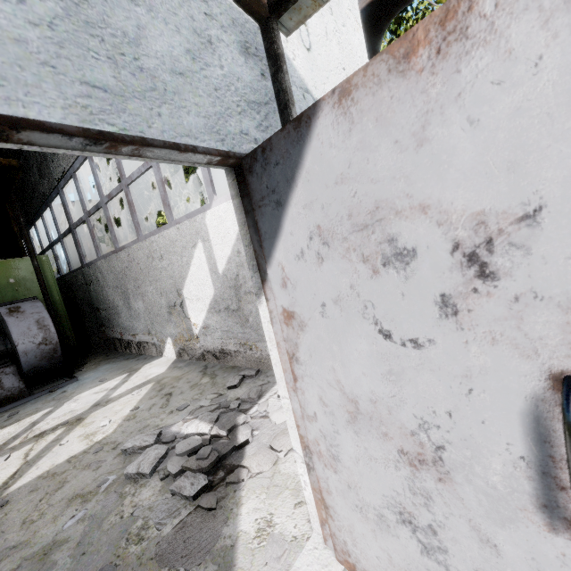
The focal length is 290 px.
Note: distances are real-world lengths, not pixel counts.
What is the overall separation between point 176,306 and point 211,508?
4.17 m

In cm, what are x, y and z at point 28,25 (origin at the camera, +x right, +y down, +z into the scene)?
(-70, -71, 77)

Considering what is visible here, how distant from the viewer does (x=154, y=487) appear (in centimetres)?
246

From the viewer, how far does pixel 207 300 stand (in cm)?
500

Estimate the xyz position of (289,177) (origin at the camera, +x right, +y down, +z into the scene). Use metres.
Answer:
(0.02, -0.43, 1.13)

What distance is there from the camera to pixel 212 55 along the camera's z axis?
49.7 inches

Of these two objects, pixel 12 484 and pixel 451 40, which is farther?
pixel 12 484

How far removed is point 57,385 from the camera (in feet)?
19.7

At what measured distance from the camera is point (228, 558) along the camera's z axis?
1.72m

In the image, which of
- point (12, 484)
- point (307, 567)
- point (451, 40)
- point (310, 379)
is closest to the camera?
point (451, 40)

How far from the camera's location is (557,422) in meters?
0.68

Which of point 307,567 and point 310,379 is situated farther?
point 307,567

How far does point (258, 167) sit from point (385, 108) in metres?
0.61

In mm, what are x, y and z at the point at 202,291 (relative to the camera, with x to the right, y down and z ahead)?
(-1470, 102, 5031)

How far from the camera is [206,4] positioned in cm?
127

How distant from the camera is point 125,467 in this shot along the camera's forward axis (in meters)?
2.82

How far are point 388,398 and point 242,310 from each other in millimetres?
3597

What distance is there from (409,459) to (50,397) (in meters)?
6.94

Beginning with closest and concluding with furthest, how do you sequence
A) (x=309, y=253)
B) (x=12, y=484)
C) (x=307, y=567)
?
1. (x=309, y=253)
2. (x=307, y=567)
3. (x=12, y=484)

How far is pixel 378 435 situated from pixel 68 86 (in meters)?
1.56

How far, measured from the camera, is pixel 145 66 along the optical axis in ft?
3.34

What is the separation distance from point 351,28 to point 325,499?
3.55 metres
